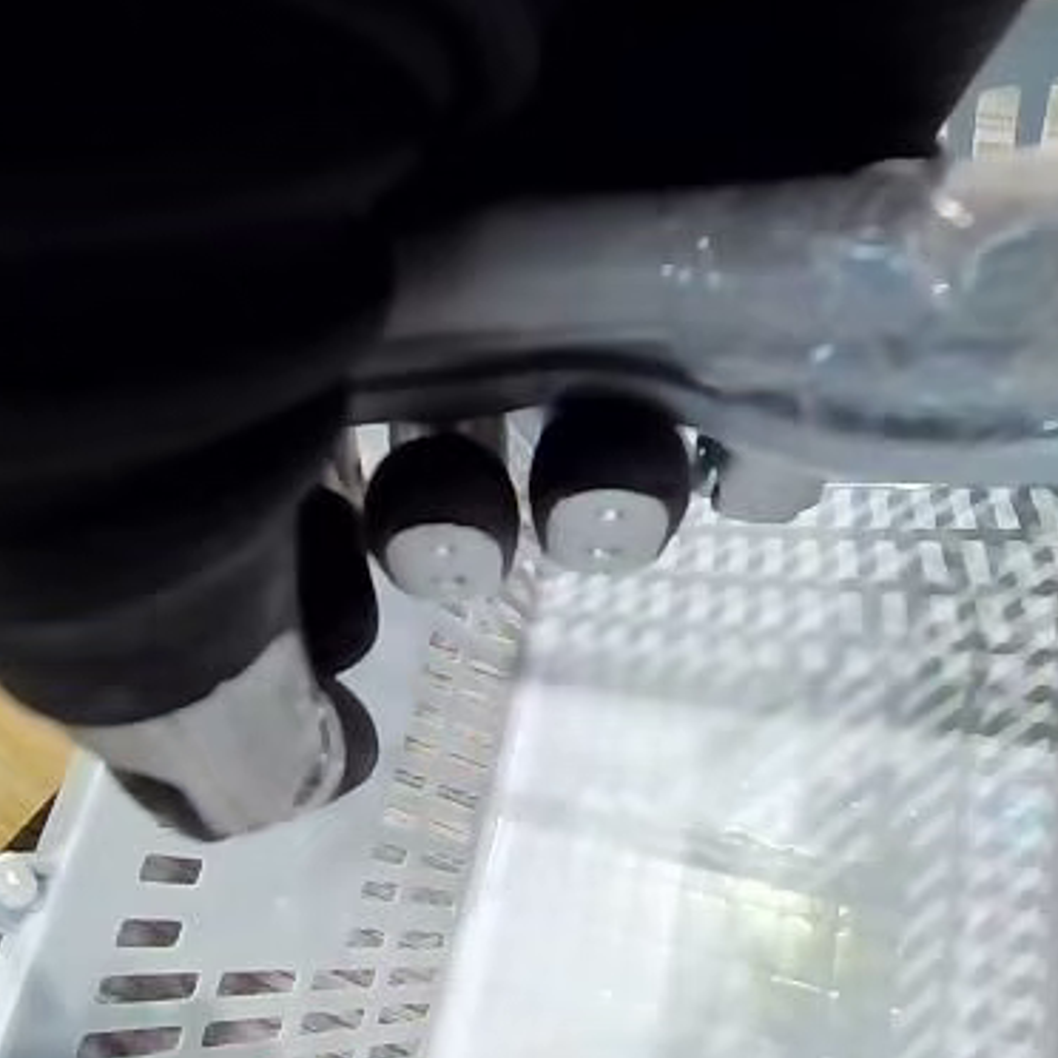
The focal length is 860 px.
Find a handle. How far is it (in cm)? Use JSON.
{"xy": [988, 294], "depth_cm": 6.5}
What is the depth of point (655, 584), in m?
0.37
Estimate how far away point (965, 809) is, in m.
0.29
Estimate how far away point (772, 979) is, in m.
0.30
